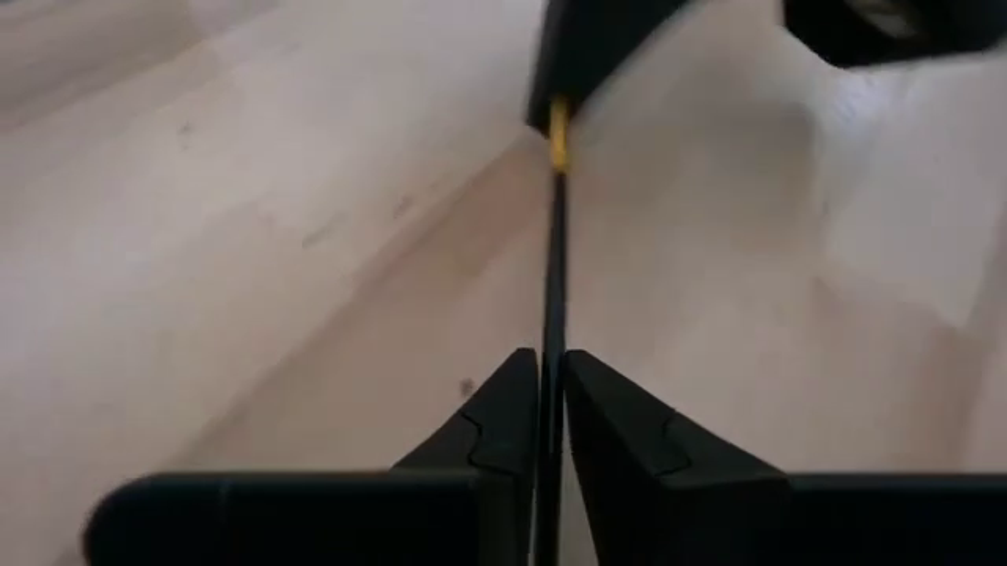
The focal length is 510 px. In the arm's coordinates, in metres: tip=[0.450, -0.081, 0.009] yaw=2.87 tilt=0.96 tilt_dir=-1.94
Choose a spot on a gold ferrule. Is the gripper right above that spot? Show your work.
Gold ferrule: at (557, 135)
Spot straight below the gripper: (546, 394)
Gap right in the image ≈ 0.003 m
Gap up in the image ≈ 0.068 m
Image right, in the arm's axes = (cos(yaw), sin(yaw)) = (cos(2.87), sin(2.87)) = (-0.963, 0.268)
Image up, in the arm's axes = (-sin(yaw), cos(yaw)) = (-0.268, -0.963)
Move = gap right × image right + gap up × image up = 0.003 × (-0.963, 0.268) + 0.068 × (-0.268, -0.963) = (-0.021, -0.065) m
New position = tip + move = (0.450, -0.081) + (-0.021, -0.065) = (0.429, -0.146) m
Length of the move = √((-0.021)² + (-0.065)²) = 0.068 m
Lined up (within 0.02 m)? 0.068 ≥ 0.02, so no
